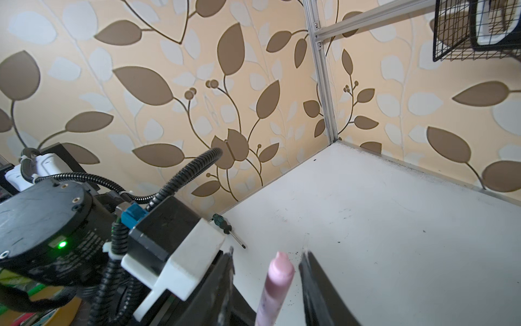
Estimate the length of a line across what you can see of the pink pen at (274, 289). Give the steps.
Actual size ≈ 1.1 cm
Edges: (264, 287), (286, 293)
Size in the image = √((286 - 264)² + (293 - 287)²) = 23 px
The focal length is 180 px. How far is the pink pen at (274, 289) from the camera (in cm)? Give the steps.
Depth = focal length · actual size / size in the image = 180 · 1.1 / 23 = 8.6 cm
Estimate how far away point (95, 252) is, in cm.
14.0
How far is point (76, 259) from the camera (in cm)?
13.2
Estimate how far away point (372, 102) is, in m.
0.637
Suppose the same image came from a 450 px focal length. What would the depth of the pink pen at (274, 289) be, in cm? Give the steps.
Depth = focal length · actual size / size in the image = 450 · 1.1 / 23 = 21.5 cm
